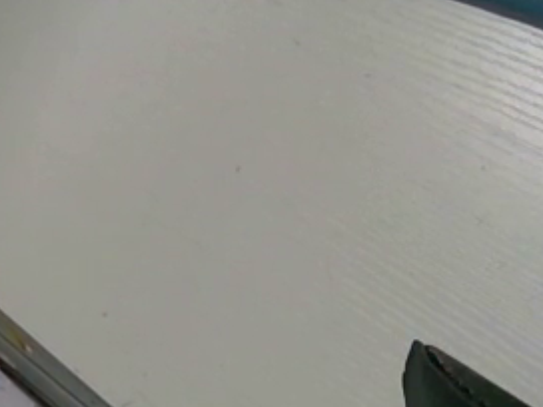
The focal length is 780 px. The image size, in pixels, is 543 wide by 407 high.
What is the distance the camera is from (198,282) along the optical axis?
367 millimetres

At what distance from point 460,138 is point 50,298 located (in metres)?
0.226

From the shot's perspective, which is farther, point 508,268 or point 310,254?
point 310,254

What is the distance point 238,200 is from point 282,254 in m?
0.034

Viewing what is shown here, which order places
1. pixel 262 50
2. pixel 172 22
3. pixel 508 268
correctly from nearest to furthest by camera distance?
1. pixel 508 268
2. pixel 262 50
3. pixel 172 22

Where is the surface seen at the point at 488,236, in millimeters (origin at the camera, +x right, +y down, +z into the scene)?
(84, 13, 309)

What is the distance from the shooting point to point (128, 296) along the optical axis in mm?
385

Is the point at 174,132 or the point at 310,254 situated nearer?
the point at 310,254

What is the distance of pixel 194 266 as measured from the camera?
1.213 ft

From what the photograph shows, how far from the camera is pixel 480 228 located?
310 mm

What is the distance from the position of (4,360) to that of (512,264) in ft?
0.894

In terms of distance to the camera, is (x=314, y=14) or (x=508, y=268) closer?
(x=508, y=268)

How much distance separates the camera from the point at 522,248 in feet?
0.991

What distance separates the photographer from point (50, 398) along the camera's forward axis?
400mm

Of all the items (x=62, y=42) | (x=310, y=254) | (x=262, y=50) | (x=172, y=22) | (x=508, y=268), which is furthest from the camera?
(x=62, y=42)

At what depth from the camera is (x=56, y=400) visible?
15.68 inches

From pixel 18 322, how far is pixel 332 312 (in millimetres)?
185

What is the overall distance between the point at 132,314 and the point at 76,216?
64mm

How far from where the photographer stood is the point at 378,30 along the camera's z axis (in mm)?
342

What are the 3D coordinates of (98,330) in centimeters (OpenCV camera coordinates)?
(-8.8, 6.5, 39.1)

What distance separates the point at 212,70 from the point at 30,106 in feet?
0.389

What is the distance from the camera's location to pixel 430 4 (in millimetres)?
334

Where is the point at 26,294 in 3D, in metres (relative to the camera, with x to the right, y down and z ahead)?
(-0.134, 0.050, 0.418)
